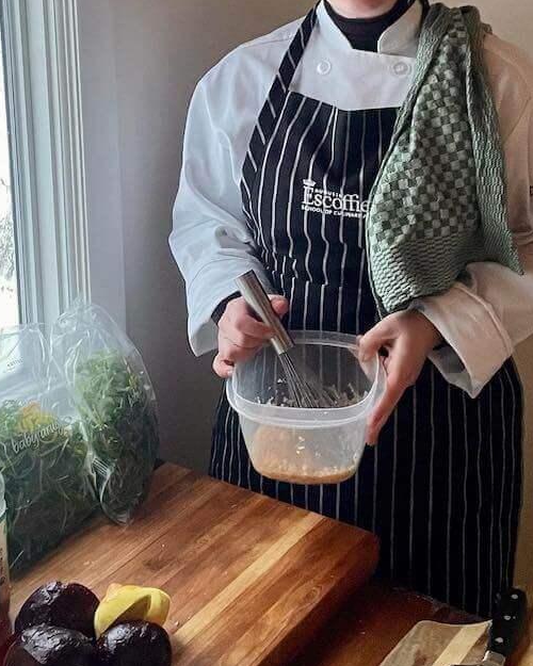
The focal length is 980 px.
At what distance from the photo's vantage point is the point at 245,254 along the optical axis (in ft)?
4.01

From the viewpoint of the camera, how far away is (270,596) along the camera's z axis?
0.97 m

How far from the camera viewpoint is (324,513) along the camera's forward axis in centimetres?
123

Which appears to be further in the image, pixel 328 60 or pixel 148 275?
pixel 148 275

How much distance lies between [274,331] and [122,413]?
201mm

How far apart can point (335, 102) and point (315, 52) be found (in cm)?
8

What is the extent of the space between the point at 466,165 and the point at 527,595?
440mm

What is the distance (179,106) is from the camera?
53.7 inches

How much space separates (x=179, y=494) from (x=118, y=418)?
13 cm

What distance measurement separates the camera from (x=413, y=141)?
1.04 m

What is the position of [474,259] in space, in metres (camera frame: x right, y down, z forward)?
(0.24, -0.09, 1.14)

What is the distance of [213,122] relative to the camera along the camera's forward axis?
1221 mm

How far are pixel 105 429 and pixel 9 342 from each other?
144 millimetres

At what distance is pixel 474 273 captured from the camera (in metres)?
1.12

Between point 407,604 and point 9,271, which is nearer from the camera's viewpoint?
point 407,604

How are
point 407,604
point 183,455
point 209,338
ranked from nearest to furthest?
point 407,604
point 209,338
point 183,455

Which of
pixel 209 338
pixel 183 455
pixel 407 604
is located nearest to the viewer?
pixel 407 604

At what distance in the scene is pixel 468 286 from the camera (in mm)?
1103

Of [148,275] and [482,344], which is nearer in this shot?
[482,344]

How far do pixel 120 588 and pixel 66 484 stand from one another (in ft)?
0.64

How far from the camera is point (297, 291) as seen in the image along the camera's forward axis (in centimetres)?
118

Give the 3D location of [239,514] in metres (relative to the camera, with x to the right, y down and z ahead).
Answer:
(-0.03, 0.20, 1.11)

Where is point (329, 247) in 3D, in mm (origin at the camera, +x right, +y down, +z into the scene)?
(74, -100, 1153)
